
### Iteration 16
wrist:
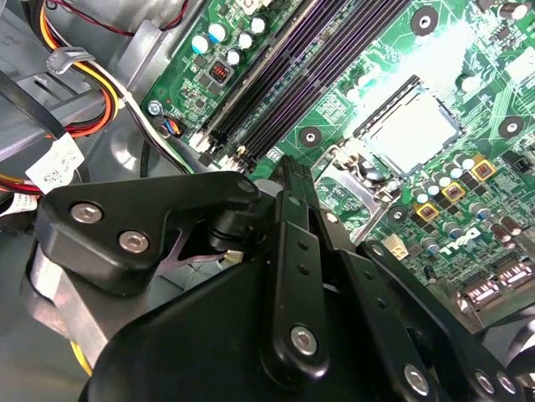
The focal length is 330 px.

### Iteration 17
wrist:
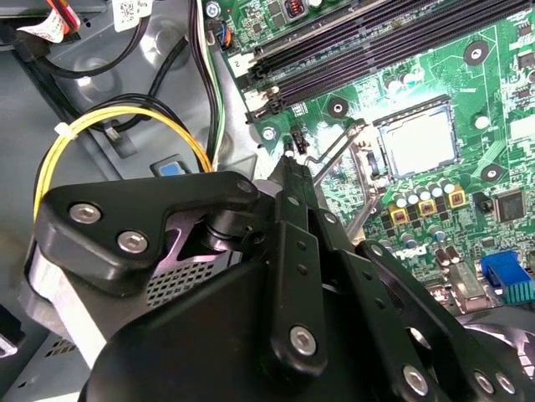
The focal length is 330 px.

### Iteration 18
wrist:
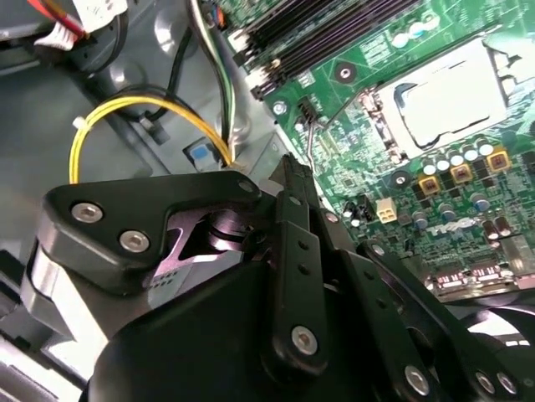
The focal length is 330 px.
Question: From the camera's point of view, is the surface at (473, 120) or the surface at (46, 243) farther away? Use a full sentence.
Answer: Between the surface at (46, 243) and the surface at (473, 120), the one lying at greater depth is the surface at (473, 120).

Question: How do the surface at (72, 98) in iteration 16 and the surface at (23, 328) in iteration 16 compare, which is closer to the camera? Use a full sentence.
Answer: Between the surface at (23, 328) in iteration 16 and the surface at (72, 98) in iteration 16, the nearer to the camera turns out to be the surface at (72, 98) in iteration 16.

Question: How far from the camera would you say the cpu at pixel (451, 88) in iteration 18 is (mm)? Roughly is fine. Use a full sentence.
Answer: Relative to the camera, the cpu at pixel (451, 88) in iteration 18 sits at a depth of 167 mm.

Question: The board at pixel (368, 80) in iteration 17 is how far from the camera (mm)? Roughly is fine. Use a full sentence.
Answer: Along the camera's viewing axis, the board at pixel (368, 80) in iteration 17 is 184 mm out.

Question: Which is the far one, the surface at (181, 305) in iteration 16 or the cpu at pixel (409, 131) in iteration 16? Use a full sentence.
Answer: Comparing how far the surface at (181, 305) in iteration 16 and the cpu at pixel (409, 131) in iteration 16 are from the camera, the farther is the cpu at pixel (409, 131) in iteration 16.

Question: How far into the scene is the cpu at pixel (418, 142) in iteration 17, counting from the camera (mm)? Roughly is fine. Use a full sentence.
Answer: The cpu at pixel (418, 142) in iteration 17 is at a depth of 194 mm.

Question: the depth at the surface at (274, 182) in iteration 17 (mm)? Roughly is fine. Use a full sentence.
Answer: From the lens, the surface at (274, 182) in iteration 17 is about 146 mm away.

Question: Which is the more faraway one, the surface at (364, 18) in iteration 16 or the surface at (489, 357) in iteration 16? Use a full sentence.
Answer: Seen from the camera, of the surface at (364, 18) in iteration 16 and the surface at (489, 357) in iteration 16 the further one is the surface at (364, 18) in iteration 16.

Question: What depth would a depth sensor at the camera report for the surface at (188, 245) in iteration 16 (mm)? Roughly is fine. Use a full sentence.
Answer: Measured from the camera, the surface at (188, 245) in iteration 16 is 106 mm away.

